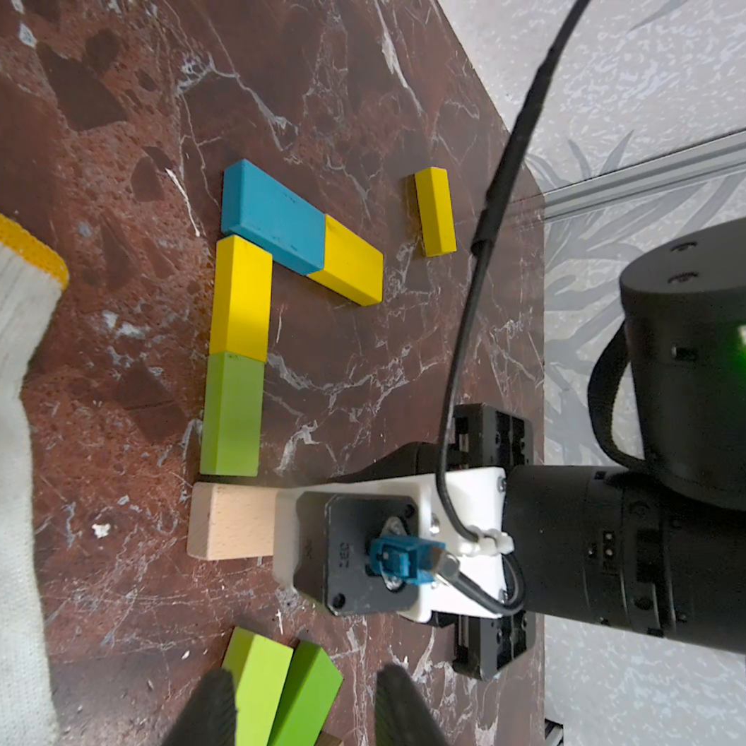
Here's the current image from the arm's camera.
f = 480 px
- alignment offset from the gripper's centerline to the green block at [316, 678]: 0.005 m to the right; 0.130 m down
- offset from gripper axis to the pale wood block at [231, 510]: 0.032 m to the left; 0.035 m down
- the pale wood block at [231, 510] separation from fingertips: 0.113 m
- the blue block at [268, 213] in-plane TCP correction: 0.017 m to the left; 0.069 m up
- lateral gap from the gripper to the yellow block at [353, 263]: 0.028 m to the right
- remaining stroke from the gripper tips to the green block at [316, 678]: 0.098 m
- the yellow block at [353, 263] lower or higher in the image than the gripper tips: higher
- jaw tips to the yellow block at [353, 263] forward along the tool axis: 0.225 m
